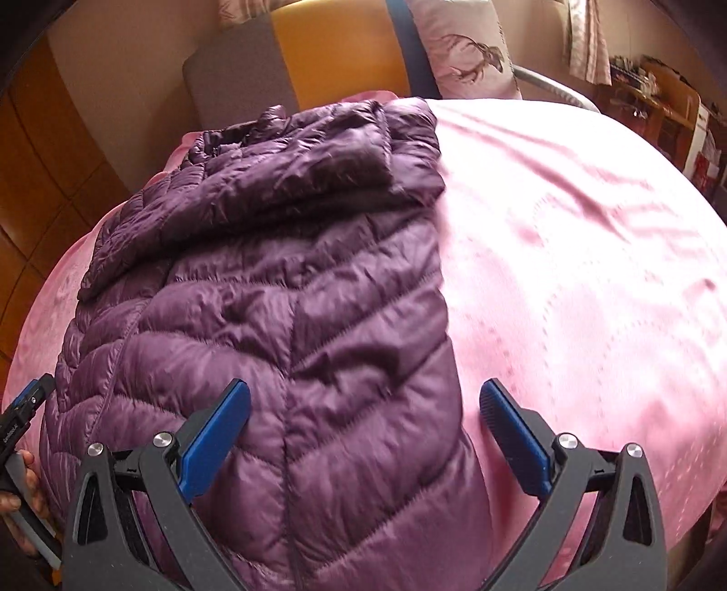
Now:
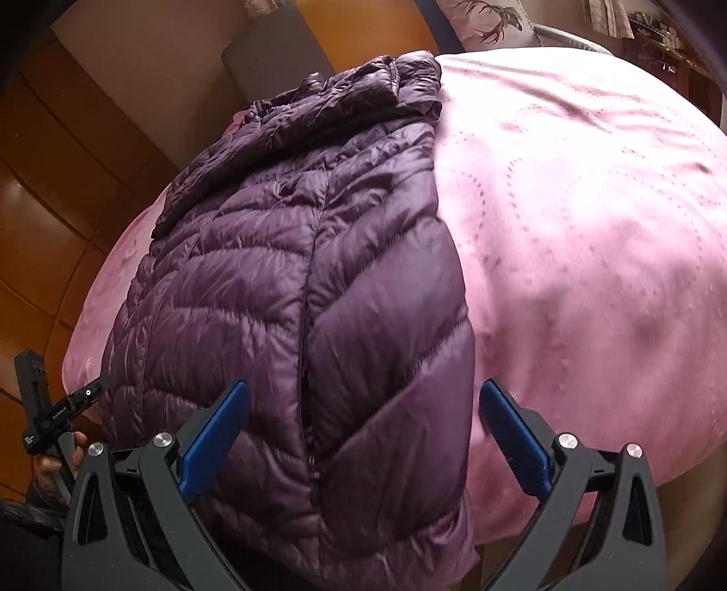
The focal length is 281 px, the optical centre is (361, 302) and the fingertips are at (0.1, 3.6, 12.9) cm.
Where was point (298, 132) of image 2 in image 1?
[249, 206]
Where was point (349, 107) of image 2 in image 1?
[322, 181]
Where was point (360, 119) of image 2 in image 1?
[335, 201]
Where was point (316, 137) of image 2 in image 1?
[271, 217]
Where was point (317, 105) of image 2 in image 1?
[277, 168]
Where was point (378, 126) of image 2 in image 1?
[362, 220]
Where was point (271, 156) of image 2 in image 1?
[212, 233]
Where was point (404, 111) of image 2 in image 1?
[400, 200]
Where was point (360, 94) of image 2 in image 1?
[340, 163]
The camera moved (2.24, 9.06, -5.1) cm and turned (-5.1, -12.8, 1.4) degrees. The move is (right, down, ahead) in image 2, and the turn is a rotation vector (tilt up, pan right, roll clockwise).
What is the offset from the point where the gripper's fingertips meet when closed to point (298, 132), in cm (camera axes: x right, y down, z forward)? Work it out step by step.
In image 1: (249, 206)
Lens distortion: too large to triangulate
Depth ~ 24.9 cm
Right of the camera ~ -6.6 cm
Down from the camera ~ -17.8 cm
From the fingertips = (right, down, depth) - fingertips = (-6.6, -17.8, 24.9) - (0.1, 3.6, 12.9) = (-6.7, -21.4, 12.0) cm
Between the fingers? no
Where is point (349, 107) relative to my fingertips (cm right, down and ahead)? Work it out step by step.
In image 1: (322, 181)
Lens distortion: too large to triangulate
Depth ~ 22.2 cm
Right of the camera ~ -1.2 cm
Down from the camera ~ -18.7 cm
From the fingertips = (right, down, depth) - fingertips = (-1.2, -18.7, 22.2) - (0.1, 3.6, 12.9) = (-1.3, -22.3, 9.3) cm
Between the fingers? no
